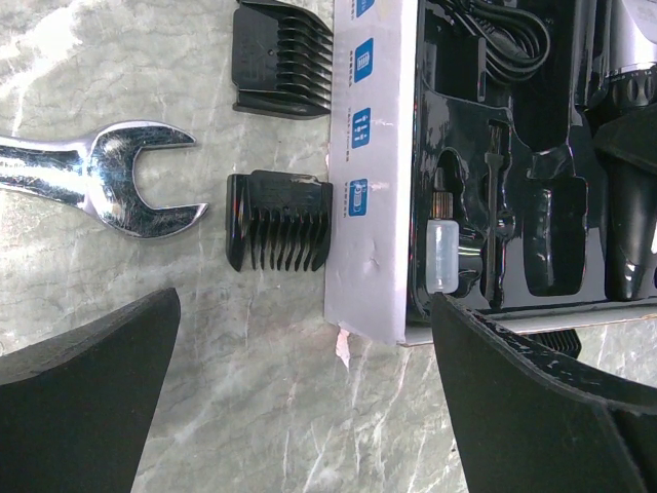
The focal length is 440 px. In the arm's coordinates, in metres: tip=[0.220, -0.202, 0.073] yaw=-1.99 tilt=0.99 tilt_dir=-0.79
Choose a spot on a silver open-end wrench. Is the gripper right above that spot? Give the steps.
Silver open-end wrench: pixel (73, 172)
Going straight down, the gripper lands at: (242, 288)
Offset right in the picture ≈ -0.068 m
Offset up in the picture ≈ 0.045 m
Picture right, in the arm's axes = (cos(yaw), sin(yaw)) = (cos(-1.99), sin(-1.99)) = (-0.407, -0.913)
Picture up, in the arm's axes = (-sin(yaw), cos(yaw)) = (0.913, -0.407)
Move = offset right × picture right + offset up × picture up = -0.068 × (-0.407, -0.913) + 0.045 × (0.913, -0.407) = (0.069, 0.044) m
Goal = tip + move = (0.220, -0.202) + (0.069, 0.044) = (0.289, -0.158) m
Distance to move = √(0.069² + 0.044²) = 0.082 m
Lined up (within 0.02 m)? 0.082 ≥ 0.02, so no
